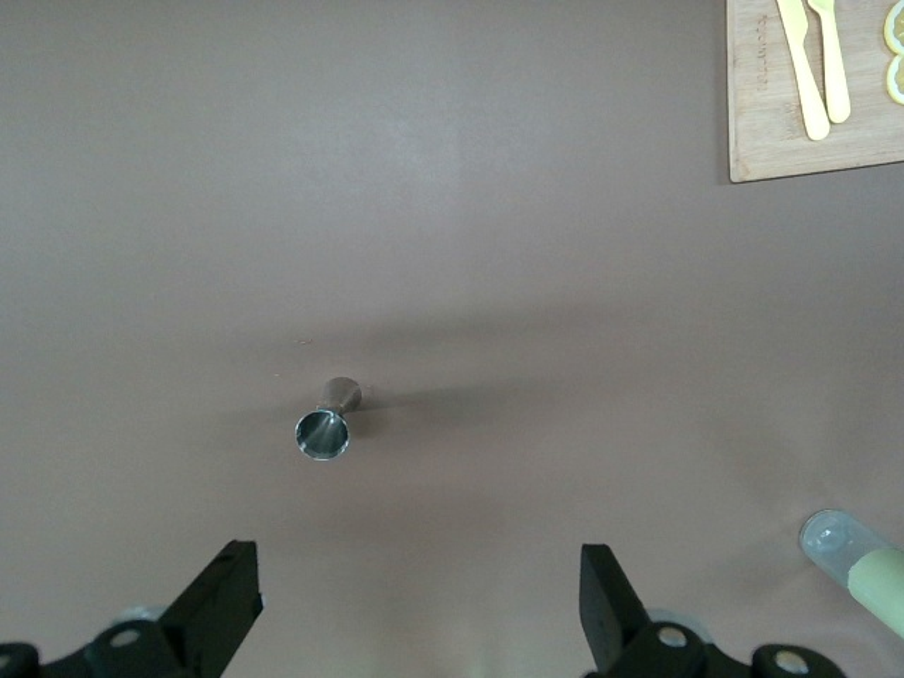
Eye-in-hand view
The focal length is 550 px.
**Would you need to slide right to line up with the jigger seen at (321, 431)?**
nope

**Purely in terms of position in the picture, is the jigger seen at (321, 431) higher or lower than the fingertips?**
higher

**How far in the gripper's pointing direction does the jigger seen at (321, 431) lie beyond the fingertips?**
33.8 centimeters

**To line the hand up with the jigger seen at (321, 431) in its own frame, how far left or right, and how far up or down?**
left by 11.5 centimeters, down by 4.7 centimeters

